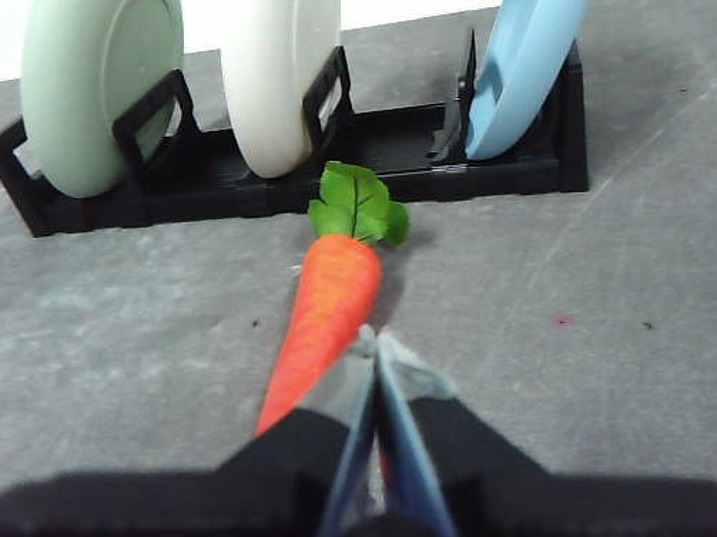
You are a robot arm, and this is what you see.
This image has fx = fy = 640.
Query: After a top-bottom mirror of this image, would the plate at (104, 23) sit in the left or right half? Return JSON.
Result: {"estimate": "left"}
Query: Would the centre of the photo get closer to the plate at (104, 23) if the plate at (104, 23) were nudged slightly rightward? Return JSON.
Result: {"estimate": "yes"}
